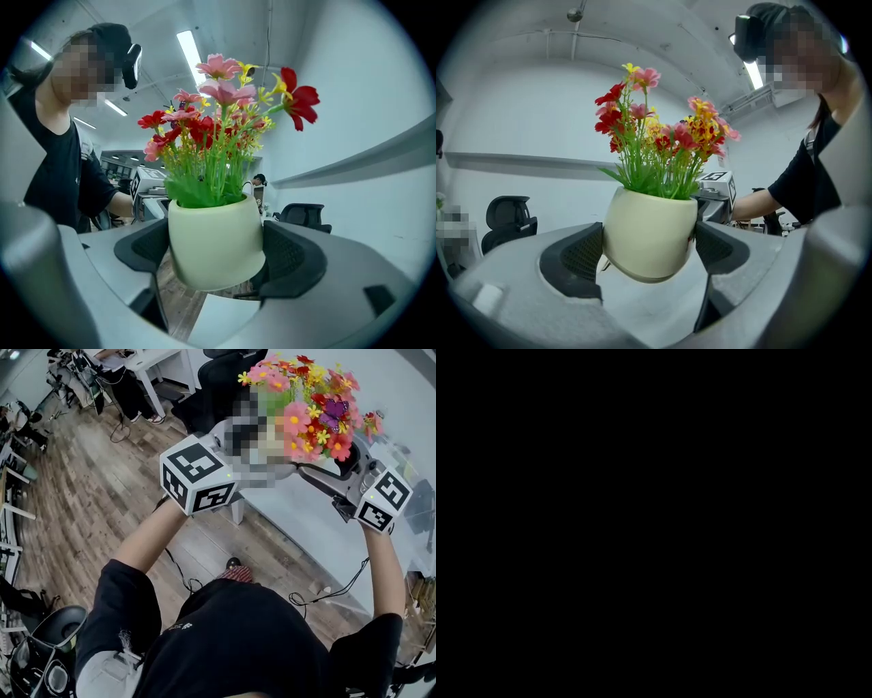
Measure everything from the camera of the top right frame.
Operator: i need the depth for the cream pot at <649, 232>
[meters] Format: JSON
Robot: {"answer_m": 0.061}
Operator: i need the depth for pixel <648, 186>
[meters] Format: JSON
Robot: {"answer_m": 0.087}
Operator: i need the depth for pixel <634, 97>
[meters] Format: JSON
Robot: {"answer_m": 1.265}
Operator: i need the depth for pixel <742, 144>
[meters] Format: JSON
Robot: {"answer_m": 2.283}
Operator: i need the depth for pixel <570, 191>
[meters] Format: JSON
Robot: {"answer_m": 0.832}
